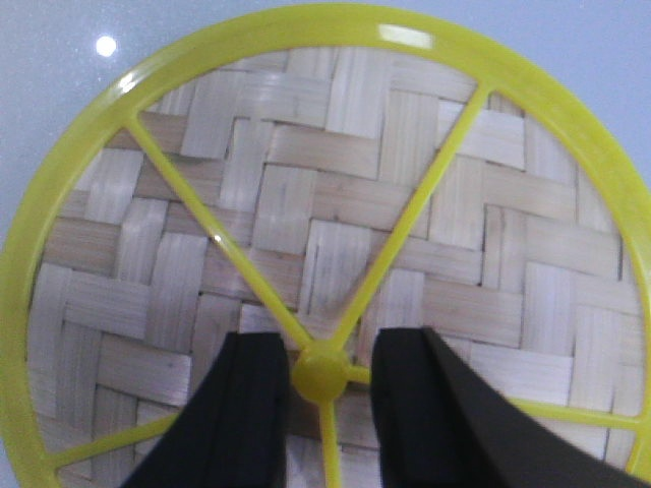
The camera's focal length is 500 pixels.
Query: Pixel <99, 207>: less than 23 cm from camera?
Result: yes
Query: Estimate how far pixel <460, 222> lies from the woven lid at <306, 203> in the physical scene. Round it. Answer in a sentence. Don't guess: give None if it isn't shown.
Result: They're about 5 cm apart.
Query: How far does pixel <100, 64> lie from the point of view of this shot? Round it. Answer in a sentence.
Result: That's 19 cm.
